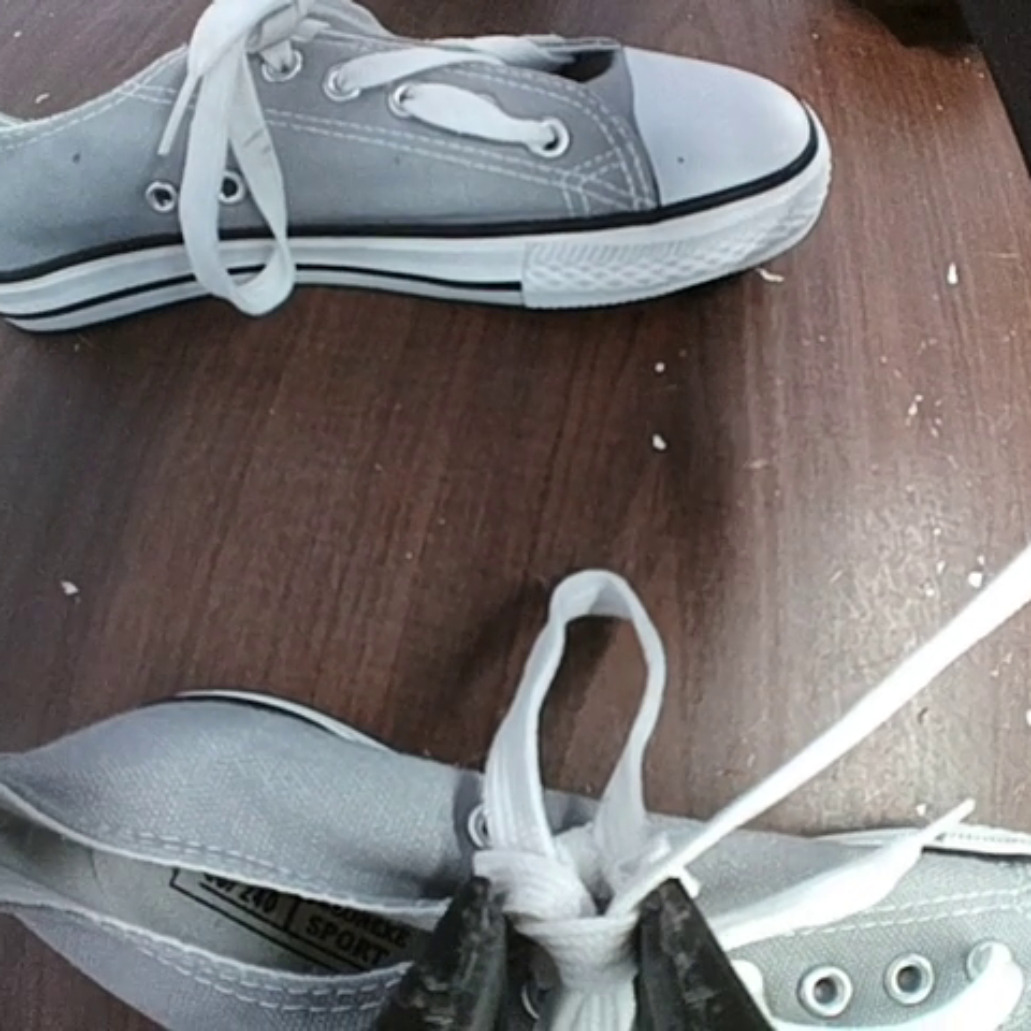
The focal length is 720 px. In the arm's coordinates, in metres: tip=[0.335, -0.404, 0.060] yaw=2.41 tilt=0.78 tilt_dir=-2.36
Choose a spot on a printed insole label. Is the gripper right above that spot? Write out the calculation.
Printed insole label: pixel (340, 939)
Going straight down, the gripper lands at: (573, 913)
Offset right in the picture ≈ -0.034 m
Offset up in the picture ≈ -0.007 m
Picture right, in the arm's axes = (cos(yaw), sin(yaw)) = (cos(2.41), sin(2.41)) = (-0.744, 0.668)
Picture up, in the arm's axes = (-sin(yaw), cos(yaw)) = (-0.668, -0.744)
Move = offset right × picture right + offset up × picture up = -0.034 × (-0.744, 0.668) + (-0.007) × (-0.668, -0.744) = (0.030, -0.018) m
Target = tip + move = (0.335, -0.404) + (0.030, -0.018) = (0.365, -0.422) m
Distance to move = √(0.030² + (-0.018)²) = 0.035 m
Lined up (within 0.02 m)? 0.035 ≥ 0.02, so no
